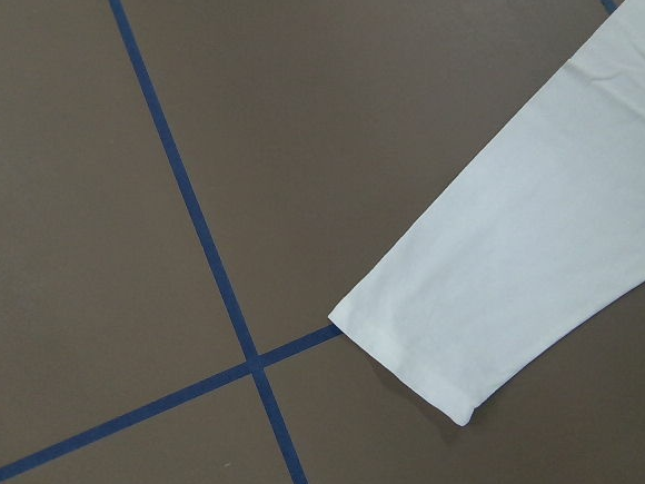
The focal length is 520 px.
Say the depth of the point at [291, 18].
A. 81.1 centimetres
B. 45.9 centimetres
B
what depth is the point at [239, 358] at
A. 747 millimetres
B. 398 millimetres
B
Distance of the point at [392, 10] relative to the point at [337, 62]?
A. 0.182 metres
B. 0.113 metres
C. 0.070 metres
C
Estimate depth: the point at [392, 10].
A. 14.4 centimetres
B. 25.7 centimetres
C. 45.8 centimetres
C
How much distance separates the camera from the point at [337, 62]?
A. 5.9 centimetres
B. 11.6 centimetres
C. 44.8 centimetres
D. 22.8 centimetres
C
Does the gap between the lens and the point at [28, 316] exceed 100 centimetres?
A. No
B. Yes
A
